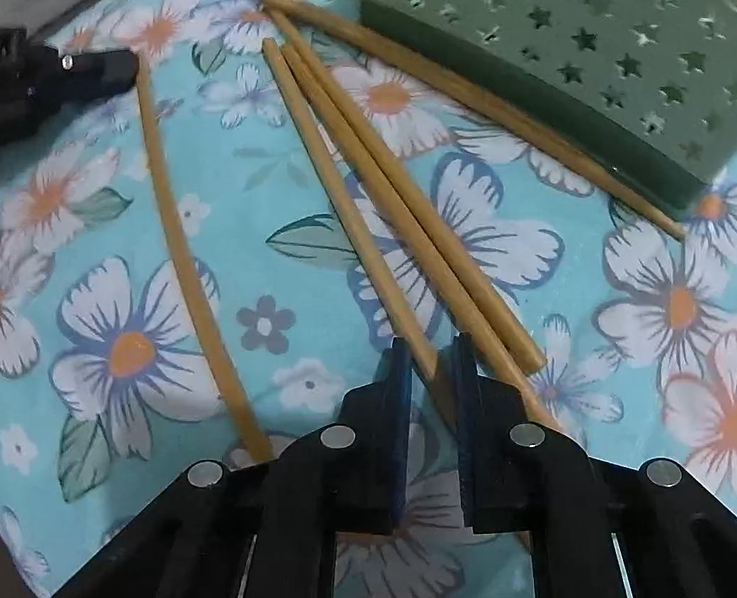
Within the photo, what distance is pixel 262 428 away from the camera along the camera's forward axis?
0.364 ft

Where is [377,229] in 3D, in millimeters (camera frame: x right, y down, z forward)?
(3, -21, 134)

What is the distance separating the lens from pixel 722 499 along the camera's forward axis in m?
0.09

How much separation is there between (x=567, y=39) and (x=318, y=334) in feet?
0.41

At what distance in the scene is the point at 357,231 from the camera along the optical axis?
5.15 inches

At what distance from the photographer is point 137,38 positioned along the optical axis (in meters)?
0.18

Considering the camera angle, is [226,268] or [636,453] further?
[226,268]

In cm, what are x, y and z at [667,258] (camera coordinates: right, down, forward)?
(10.4, -1.2, 12.7)

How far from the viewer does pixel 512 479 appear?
7.1 cm

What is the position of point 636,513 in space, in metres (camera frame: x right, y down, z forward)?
(0.044, 0.040, 0.060)

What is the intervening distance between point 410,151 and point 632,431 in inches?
4.59

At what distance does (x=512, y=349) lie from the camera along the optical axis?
0.12 metres

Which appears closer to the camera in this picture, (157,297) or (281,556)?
(281,556)

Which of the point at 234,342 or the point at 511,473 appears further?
the point at 234,342

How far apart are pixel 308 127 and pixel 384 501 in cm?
12.7

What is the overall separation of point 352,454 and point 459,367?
0.04 m

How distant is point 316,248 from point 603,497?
0.334ft

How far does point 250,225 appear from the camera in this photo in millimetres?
135

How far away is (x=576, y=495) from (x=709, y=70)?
0.12 metres

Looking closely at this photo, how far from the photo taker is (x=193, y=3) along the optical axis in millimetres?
195

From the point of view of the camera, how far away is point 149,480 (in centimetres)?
10.5
